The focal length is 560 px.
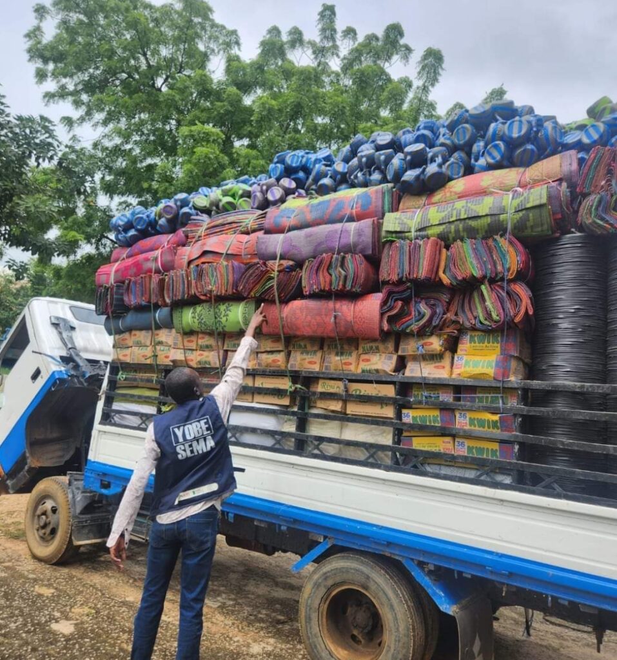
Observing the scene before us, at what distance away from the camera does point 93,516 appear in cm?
512

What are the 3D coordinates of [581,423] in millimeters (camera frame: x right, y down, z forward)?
(1334, 455, 2715)

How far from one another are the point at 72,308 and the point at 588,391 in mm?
5316

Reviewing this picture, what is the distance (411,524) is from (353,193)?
210cm

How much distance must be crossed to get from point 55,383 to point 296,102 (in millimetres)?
7764

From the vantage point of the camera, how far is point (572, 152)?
2938 millimetres

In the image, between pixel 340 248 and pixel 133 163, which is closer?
pixel 340 248

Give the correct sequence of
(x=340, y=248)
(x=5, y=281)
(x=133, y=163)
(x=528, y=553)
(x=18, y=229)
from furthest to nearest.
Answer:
(x=5, y=281) → (x=133, y=163) → (x=18, y=229) → (x=340, y=248) → (x=528, y=553)

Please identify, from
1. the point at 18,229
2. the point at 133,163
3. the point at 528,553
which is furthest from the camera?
the point at 133,163

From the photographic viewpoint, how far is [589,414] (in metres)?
2.53

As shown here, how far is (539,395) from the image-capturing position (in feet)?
9.51

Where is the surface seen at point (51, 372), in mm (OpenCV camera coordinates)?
(-2427, 399, 5262)

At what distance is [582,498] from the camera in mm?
2465

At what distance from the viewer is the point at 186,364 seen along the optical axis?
14.3 ft

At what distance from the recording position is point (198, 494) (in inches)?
113

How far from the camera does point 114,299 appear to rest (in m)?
4.86

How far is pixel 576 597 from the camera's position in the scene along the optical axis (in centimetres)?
243

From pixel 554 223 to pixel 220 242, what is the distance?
235cm

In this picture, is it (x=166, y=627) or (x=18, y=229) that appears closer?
(x=166, y=627)

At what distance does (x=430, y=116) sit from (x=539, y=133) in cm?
941

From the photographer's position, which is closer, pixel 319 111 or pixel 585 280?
pixel 585 280

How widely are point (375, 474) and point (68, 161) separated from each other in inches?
180

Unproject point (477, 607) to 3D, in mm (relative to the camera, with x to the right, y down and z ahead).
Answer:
(901, 1481, 2969)
